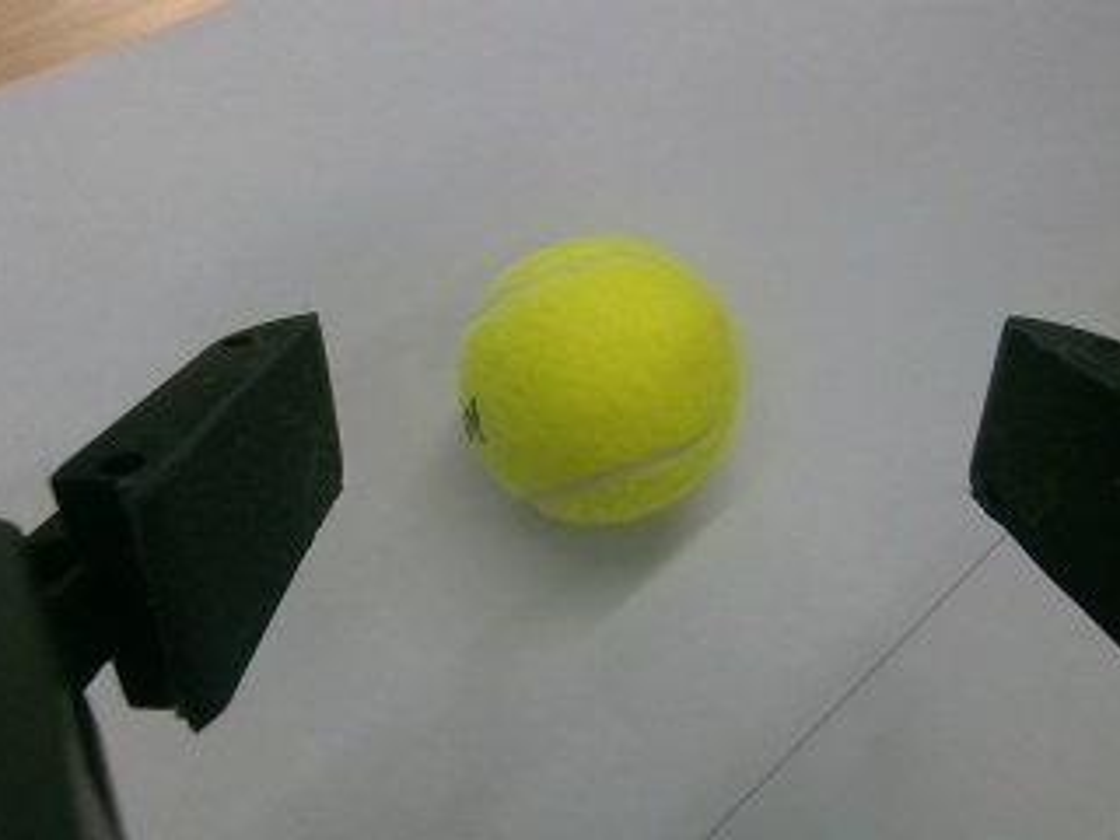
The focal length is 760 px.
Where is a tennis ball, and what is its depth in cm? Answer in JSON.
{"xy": [596, 341], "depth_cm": 15.0}
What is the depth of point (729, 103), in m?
0.27
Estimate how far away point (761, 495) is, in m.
0.21
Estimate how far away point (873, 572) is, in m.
0.20
